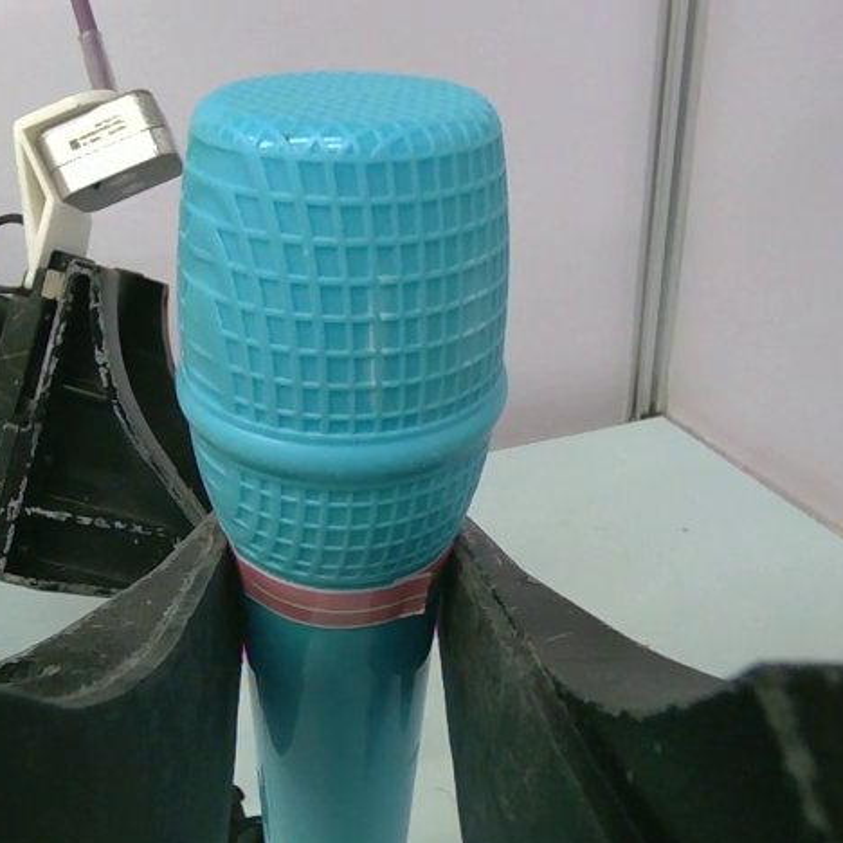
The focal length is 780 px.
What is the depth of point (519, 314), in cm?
82.2
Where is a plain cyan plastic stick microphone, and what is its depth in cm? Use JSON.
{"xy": [346, 184], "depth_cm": 7.9}
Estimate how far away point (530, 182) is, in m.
0.761
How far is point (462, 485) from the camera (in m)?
0.105
